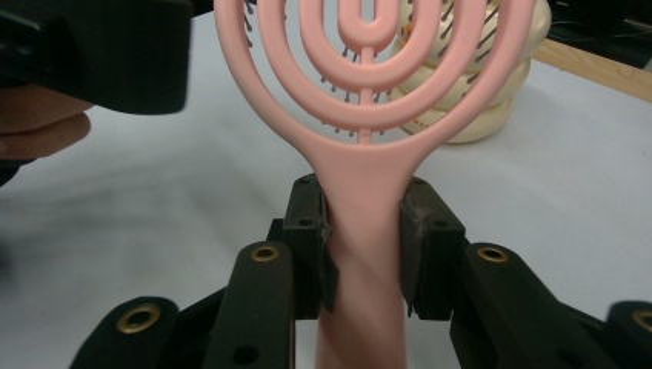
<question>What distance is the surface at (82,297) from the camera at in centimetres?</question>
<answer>20 centimeters</answer>
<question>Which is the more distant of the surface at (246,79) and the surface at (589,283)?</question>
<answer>The surface at (589,283)</answer>
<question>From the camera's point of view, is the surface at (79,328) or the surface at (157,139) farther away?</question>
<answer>The surface at (157,139)</answer>
